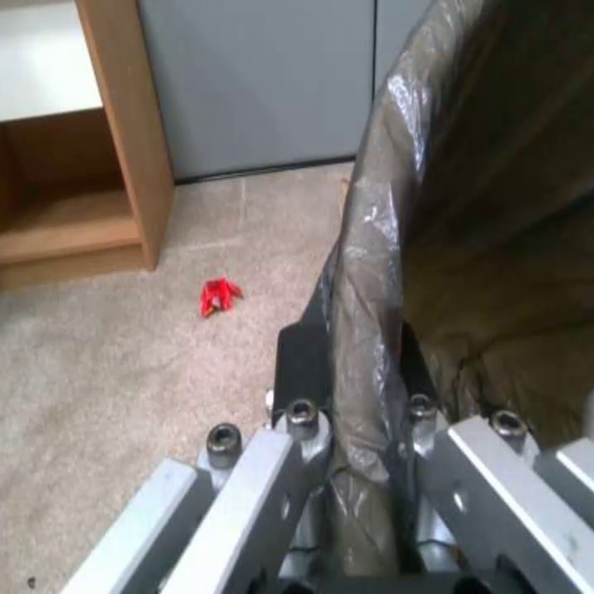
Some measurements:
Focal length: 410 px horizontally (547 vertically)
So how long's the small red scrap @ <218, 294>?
around 8.0 cm
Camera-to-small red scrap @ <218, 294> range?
It's roughly 82.9 cm from the lens.
